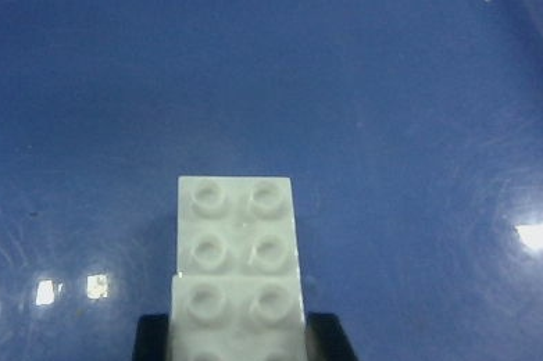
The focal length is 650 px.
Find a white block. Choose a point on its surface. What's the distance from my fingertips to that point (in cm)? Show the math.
Where the fingertips would meet: at (237, 354), depth ≈ 16.0 cm
White block: at (238, 358), depth ≈ 14.9 cm
Ahead = object depth - fingertip depth = 14.9 - 16.0 = -1.1 cm
Right of the fingertips ≈ -0.1 cm
Down from the fingertips ≈ -0.3 cm
Distance = √(ahead² + right² + down²) = √((-1.1)² + (-0.1)² + (-0.3)²) = 1.1 cm
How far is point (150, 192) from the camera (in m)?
0.20
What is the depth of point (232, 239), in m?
0.17
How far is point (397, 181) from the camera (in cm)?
20.8
